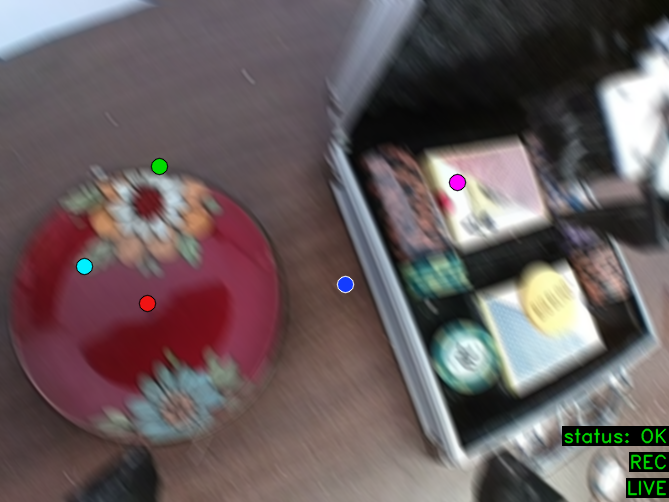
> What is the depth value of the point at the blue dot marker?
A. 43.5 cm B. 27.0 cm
B
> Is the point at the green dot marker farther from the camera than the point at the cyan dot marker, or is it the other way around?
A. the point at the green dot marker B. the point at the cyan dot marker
A
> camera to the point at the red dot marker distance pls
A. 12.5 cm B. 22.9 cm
B
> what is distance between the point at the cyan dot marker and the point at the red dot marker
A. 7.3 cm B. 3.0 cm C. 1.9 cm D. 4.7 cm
D
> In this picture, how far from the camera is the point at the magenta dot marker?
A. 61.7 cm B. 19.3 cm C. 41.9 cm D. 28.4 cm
D
